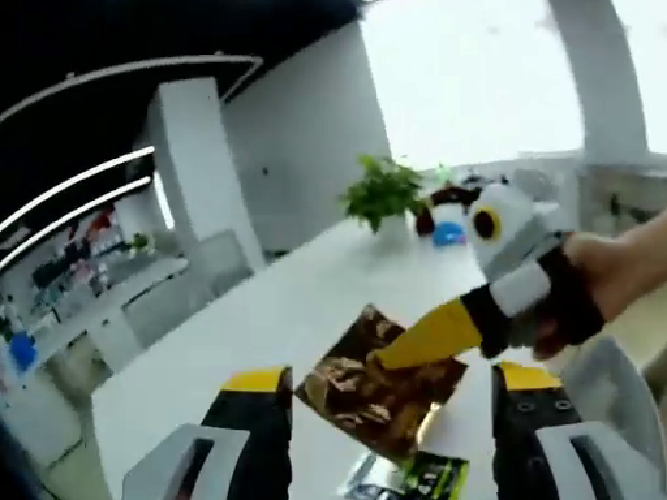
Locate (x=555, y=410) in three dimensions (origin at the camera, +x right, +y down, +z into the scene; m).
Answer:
(0.067, 0.052, 0.055)

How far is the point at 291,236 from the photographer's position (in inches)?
137.34

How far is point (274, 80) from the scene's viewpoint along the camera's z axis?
271.4cm

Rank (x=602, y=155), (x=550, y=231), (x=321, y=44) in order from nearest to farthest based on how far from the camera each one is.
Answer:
(x=550, y=231), (x=602, y=155), (x=321, y=44)

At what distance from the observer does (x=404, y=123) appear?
218.4cm

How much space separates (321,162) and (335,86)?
0.808 metres

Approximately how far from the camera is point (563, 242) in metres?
0.141

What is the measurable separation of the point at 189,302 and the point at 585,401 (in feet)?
4.405

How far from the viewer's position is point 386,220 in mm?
1056

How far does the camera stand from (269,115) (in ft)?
9.612

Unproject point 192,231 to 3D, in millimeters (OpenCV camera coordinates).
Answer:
(-1398, -179, 2459)

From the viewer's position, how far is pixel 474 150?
1.943 meters

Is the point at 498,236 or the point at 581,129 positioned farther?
the point at 581,129

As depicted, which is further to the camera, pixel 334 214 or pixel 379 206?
pixel 334 214

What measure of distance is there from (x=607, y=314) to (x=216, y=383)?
0.748m

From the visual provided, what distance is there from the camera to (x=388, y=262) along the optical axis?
0.980 m

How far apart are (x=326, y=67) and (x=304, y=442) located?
9.479 feet

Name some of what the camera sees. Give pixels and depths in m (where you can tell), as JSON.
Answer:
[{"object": "green-and-black packet", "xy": [414, 490]}, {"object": "crinkled gold-brown sachet", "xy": [375, 384]}, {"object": "white table", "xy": [265, 307], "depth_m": 0.925}, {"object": "potted plant", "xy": [382, 190], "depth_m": 1.049}]
